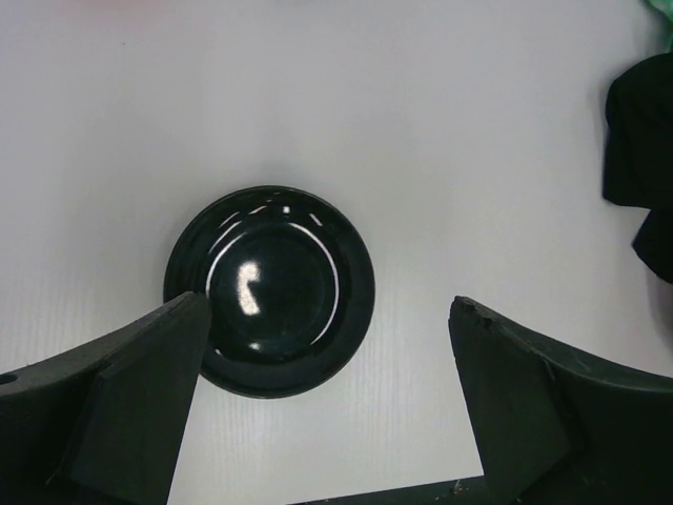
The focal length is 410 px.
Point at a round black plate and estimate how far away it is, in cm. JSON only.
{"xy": [279, 262], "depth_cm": 29.7}
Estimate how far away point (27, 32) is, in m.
0.270
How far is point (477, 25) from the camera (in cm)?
37.6
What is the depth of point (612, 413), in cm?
6.2
